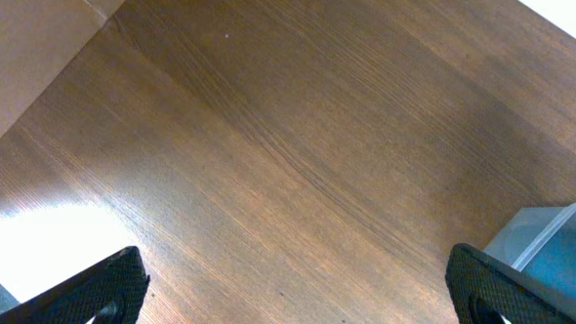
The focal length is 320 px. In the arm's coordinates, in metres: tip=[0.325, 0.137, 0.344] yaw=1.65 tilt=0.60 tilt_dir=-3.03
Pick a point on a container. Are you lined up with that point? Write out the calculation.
Container: at (554, 248)
Where the gripper would land if lowered vertically: (304, 210)
Offset right in the image ~ 0.315 m
Offset up in the image ~ -0.044 m
Image right, in the arm's axes = (cos(yaw), sin(yaw)) = (cos(1.65), sin(1.65)) = (-0.079, 0.997)
Image up, in the arm's axes = (-sin(yaw), cos(yaw)) = (-0.997, -0.079)
Move = offset right * image right + offset up * image up = 0.315 * (-0.079, 0.997) + (-0.044) * (-0.997, -0.079) = (0.019, 0.318) m
New position = tip + move = (0.325, 0.137) + (0.019, 0.318) = (0.344, 0.455) m
Distance to move = sqrt(0.019**2 + 0.318**2) = 0.319 m
Lined up (within 0.02 m)? 0.319 >= 0.02, so no
